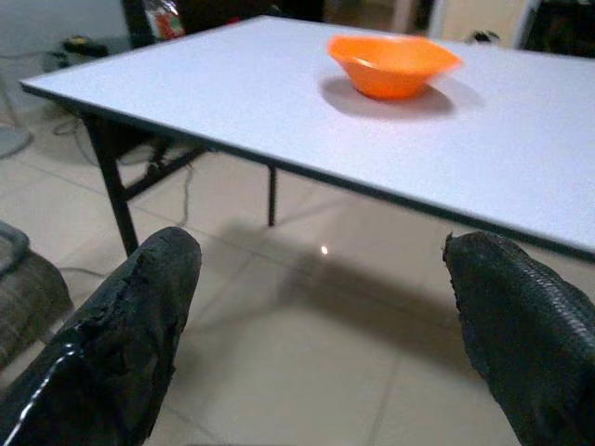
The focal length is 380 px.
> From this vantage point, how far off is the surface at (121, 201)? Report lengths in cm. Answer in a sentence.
Relative to the camera, the surface at (121, 201) sits at a depth of 69.8 centimeters.
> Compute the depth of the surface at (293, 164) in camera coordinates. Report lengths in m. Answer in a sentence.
Along the camera's viewing axis, the surface at (293, 164) is 0.390 meters out.
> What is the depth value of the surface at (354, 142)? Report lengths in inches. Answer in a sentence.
The distance from the camera to the surface at (354, 142) is 16.5 inches.
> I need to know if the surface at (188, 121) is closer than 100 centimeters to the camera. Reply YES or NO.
YES
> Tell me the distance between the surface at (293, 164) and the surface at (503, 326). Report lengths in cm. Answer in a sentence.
The distance from the surface at (293, 164) to the surface at (503, 326) is 32.7 centimeters.
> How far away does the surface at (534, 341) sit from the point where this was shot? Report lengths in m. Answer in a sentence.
Seen from the camera, the surface at (534, 341) lies at a depth of 0.066 meters.
